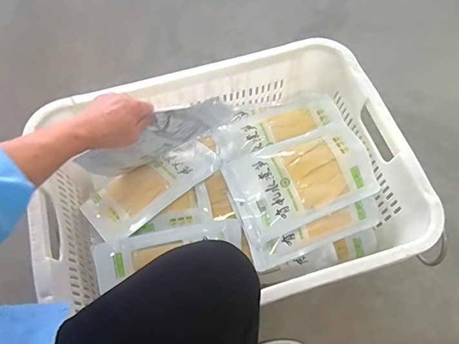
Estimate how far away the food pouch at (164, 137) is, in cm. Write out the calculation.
Edges: (85, 170), (221, 100)
Physical span ≈ 25.5 cm
Span in pixels = √((221 - 85)² + (170 - 100)²) = 153 px
Focal length ≈ 390 px
Distance from the camera = focal length × physical span / span in pixels = 390 × 25.5 / 153 = 65.0 cm
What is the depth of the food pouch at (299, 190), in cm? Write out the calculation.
Edges: (236, 206), (366, 149)
Physical span ≈ 25.3 cm
Span in pixels = √((366 - 236)² + (206 - 149)²) = 142 px
Distance from the camera = focal length × physical span / span in pixels = 390 × 25.3 / 142 = 69.5 cm
